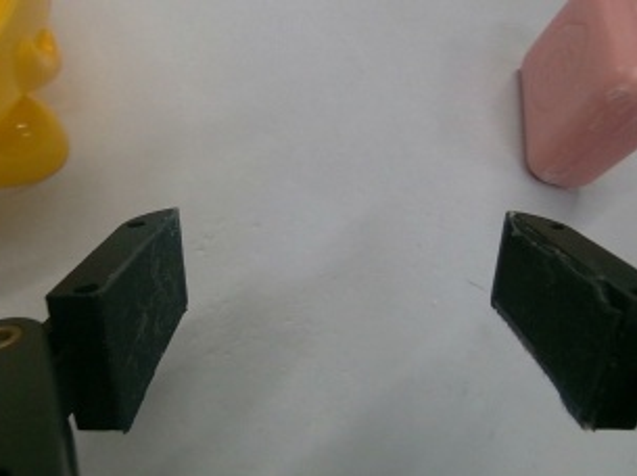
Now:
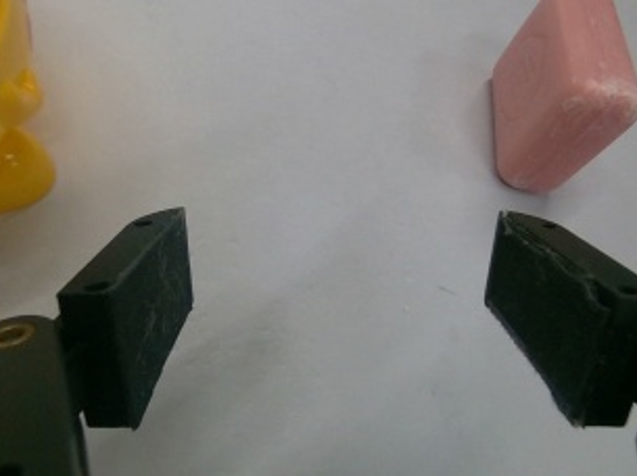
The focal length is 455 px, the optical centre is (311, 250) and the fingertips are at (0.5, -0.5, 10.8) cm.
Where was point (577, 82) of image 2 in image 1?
[623, 71]
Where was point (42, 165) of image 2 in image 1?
[55, 138]
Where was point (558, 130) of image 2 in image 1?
[600, 121]
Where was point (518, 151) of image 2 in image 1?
[552, 143]
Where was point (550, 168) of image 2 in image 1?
[586, 161]
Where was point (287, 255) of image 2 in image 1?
[311, 243]
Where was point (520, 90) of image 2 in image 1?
[556, 80]
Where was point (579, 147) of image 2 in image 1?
[620, 139]
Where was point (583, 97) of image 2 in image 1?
[630, 86]
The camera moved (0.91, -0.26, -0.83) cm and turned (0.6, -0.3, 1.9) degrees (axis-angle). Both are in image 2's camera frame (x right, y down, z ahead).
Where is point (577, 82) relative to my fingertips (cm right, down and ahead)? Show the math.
In image 1: (623, 71)
Lens distortion: small
Corrected for the turn = (623, 71) rotated by (-0.6, 0.3, -1.9) degrees = (619, 66)
Disparity in x = 619 - 577 = 42 px
Pixels from centre = 619 - 311 = 308 px
Depth = (focal length · move right - pixels from centre · move ahead) / disparity = (455 · 0.91 - 308 · (-0.83)) / 42 = (414.05 - (-255.64)) / 42 = 669.69 / 42 = 15.9 cm
Right of the camera ≈ 9.4 cm
Down from the camera ≈ -6.0 cm
Offset = (right, down, depth) - fingertips = (9.4, -6.0, 15.9) - (0.5, -0.5, 10.8) = (8.9, -5.5, 5.1) cm
Is that point where the fingertips would close? no
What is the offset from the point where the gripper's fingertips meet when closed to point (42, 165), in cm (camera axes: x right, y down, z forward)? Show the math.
In image 1: (55, 138)
Lens distortion: small
Corrected for the turn = (55, 138) rotated by (-0.6, 0.3, -1.9) degrees = (55, 152)
Disparity in x = 55 - 42 = 13 px
Pixels from centre = 55 - 311 = -256 px
Depth = (focal length · move right - pixels from centre · move ahead) / disparity = (455 · 0.91 - (-256) · (-0.83)) / 13 = (414.05 - 212.48) / 13 = 201.57 / 13 = 15.5 cm
Right of the camera = (x - centre x) · depth / focal length = (42 - 311) · 15.5 / 455 = -9.2 cm
Down from the camera = (y - centre y) · depth / focal length = (165 - 250) · 15.5 / 455 = -2.9 cm
Offset = (right, down, depth) - fingertips = (-9.2, -2.9, 15.5) - (0.5, -0.5, 10.8) = (-9.7, -2.4, 4.7) cm
Is that point where the fingertips would close? no
